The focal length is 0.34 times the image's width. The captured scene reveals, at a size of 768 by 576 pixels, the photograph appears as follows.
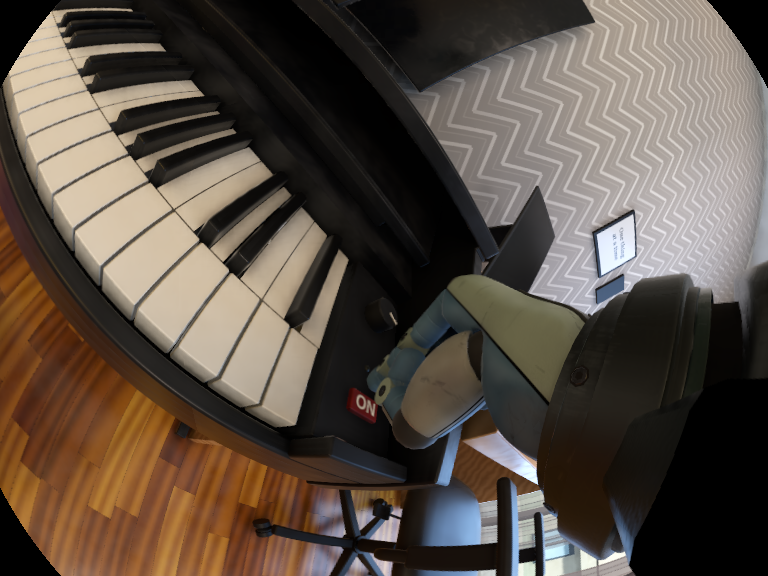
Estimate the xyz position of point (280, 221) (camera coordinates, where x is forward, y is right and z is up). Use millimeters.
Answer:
(157, -67, 43)

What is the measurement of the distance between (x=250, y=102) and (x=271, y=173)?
0.224ft

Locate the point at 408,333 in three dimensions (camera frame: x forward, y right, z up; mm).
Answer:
(132, 13, -23)

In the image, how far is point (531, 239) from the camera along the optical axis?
15.00 inches

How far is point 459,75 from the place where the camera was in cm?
37.6

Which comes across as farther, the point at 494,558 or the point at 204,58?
the point at 494,558

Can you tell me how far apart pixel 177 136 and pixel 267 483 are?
884 mm

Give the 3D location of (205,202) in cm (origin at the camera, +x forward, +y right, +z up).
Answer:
(12.0, -10.2, 4.9)

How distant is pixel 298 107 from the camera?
18.9cm

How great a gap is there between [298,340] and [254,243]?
0.060m

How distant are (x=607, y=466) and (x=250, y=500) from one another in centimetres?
88.4

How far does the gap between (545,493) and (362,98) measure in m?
0.383

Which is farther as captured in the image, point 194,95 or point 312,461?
point 194,95

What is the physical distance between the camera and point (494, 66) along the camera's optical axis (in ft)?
1.150

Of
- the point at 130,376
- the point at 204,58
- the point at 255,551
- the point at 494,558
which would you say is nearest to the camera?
the point at 130,376

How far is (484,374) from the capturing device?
2.54 inches

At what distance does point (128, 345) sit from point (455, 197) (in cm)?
25.6

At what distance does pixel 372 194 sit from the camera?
24.1cm

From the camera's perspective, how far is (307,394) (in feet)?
0.458

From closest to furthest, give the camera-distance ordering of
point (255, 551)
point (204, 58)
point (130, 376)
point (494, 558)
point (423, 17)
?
1. point (130, 376)
2. point (204, 58)
3. point (494, 558)
4. point (423, 17)
5. point (255, 551)

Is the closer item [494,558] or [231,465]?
[494,558]

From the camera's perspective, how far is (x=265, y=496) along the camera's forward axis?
55.9cm

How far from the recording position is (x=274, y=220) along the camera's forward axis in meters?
0.152
